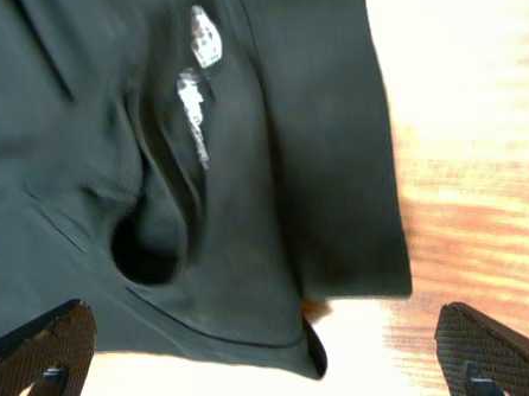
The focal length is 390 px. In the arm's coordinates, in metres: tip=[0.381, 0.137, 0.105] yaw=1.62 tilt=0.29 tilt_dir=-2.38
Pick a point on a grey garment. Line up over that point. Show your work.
Grey garment: pixel (58, 204)
Spot straight below the gripper: (306, 205)
Gap right in the picture: about -0.150 m
Gap up in the picture: about -0.010 m
Picture right, in the arm's axes = (cos(yaw), sin(yaw)) = (cos(1.62), sin(1.62)) = (-0.049, 0.999)
Picture up, in the arm's axes = (-sin(yaw), cos(yaw)) = (-0.999, -0.049)
Move = gap right * picture right + gap up * picture up = -0.150 * (-0.049, 0.999) + (-0.010) * (-0.999, -0.049) = (0.017, -0.149) m
Goal = tip + move = (0.381, 0.137) + (0.017, -0.149) = (0.398, -0.012) m
Length of the move = sqrt(0.017^2 + (-0.149)^2) = 0.150 m
Already lined up (within 0.02 m)? 0.150 >= 0.02, so no
